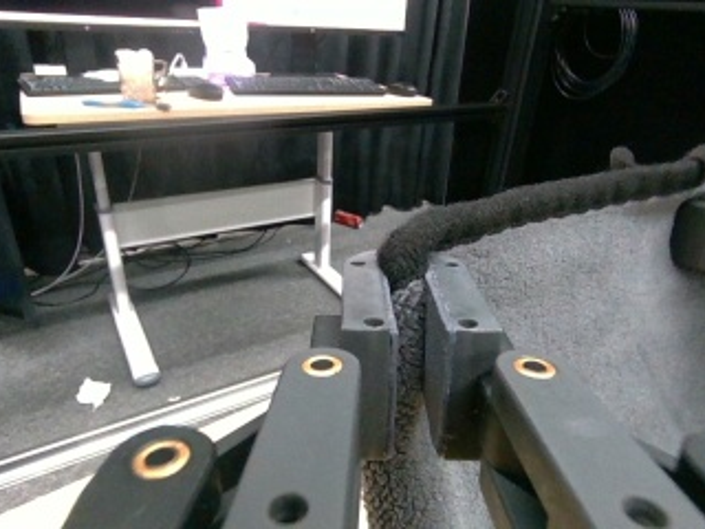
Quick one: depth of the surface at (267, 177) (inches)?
roughly 82 in
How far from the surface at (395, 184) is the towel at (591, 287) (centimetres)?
roughly 235 cm
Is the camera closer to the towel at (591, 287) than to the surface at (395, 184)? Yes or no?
yes
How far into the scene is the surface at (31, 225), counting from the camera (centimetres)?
roughly 164 cm
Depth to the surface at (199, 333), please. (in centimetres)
roughly 152 cm
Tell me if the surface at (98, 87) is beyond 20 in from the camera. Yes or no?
yes
